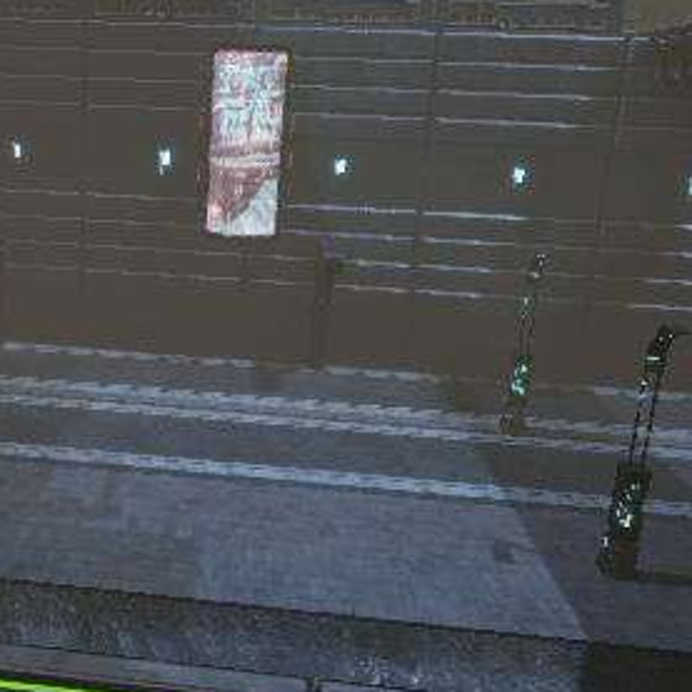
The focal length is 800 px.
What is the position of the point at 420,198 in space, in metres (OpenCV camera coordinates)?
(2.36, -5.28, 28.98)

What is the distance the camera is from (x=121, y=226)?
27.8 metres

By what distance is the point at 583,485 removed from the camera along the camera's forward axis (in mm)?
23259

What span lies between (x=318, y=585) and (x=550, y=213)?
57.3ft

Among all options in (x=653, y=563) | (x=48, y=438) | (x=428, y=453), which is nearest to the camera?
(x=653, y=563)

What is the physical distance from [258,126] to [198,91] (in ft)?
7.92

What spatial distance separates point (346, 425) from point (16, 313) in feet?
43.7

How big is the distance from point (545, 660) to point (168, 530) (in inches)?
309

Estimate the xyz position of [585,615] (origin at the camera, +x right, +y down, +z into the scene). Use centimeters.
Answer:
(438, 516, 1756)

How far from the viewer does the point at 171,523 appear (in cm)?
1837

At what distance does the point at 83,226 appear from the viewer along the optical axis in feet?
90.9

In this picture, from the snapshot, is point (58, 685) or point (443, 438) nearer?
point (58, 685)

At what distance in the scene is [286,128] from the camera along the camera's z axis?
26953 mm

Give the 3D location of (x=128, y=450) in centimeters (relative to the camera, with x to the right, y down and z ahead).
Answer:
(-607, 286, 2153)

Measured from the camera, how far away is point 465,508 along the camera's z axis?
21.1 m

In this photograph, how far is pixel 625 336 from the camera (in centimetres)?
3100

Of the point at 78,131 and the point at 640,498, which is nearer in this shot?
the point at 640,498

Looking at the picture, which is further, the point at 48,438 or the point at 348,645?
the point at 48,438

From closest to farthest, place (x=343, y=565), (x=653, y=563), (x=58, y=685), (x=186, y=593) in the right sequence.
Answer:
(x=58, y=685) → (x=186, y=593) → (x=343, y=565) → (x=653, y=563)

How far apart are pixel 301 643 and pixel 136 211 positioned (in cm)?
1703

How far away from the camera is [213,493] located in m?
20.0

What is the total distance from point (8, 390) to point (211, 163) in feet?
33.9

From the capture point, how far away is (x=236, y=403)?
84.2 ft
